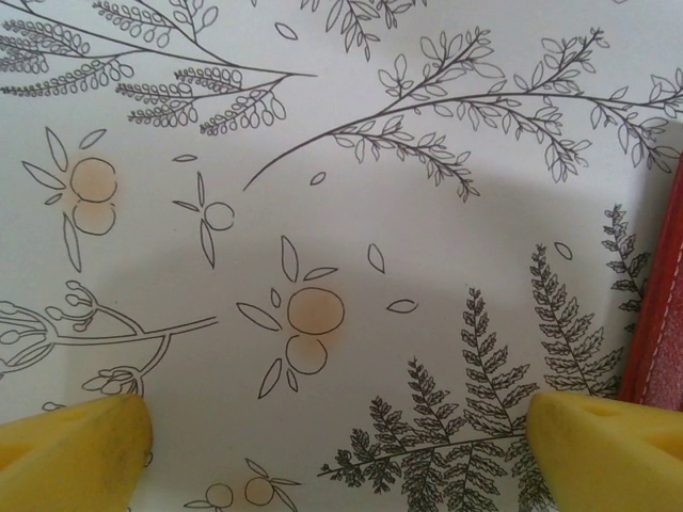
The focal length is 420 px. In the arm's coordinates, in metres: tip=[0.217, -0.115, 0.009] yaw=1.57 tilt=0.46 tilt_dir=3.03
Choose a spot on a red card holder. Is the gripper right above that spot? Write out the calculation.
Red card holder: at (653, 376)
Going straight down, the gripper lands at: (352, 407)
Error right in the image ≈ 0.065 m
Error up in the image ≈ 0.007 m
Image right, in the arm's axes = (cos(yaw), sin(yaw)) = (cos(1.57), sin(1.57)) = (0.001, 1.000)
Image up, in the arm's axes = (-sin(yaw), cos(yaw)) = (-1.000, 0.001)
Move = error right · image right + error up · image up = 0.065 · (0.001, 1.000) + 0.007 · (-1.000, 0.001) = (-0.007, 0.065) m
Goal = tip + move = (0.217, -0.115) + (-0.007, 0.065) = (0.210, -0.050) m
Length of the move = √((-0.007)² + 0.065²) = 0.065 m
Lined up (within 0.02 m)? 0.065 ≥ 0.02, so no
